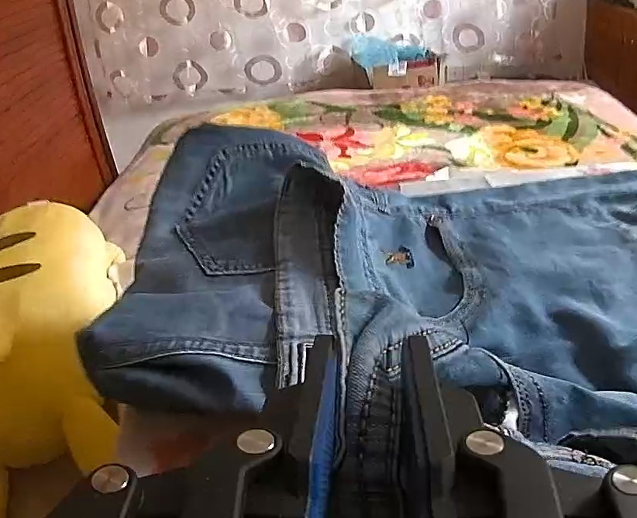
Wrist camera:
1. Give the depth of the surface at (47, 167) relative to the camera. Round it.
Roughly 87 cm from the viewpoint.
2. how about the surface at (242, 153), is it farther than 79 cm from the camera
no
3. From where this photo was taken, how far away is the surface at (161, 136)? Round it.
The depth is 123 cm.
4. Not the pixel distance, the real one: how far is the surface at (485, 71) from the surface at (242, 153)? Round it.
Somewhere around 184 cm.
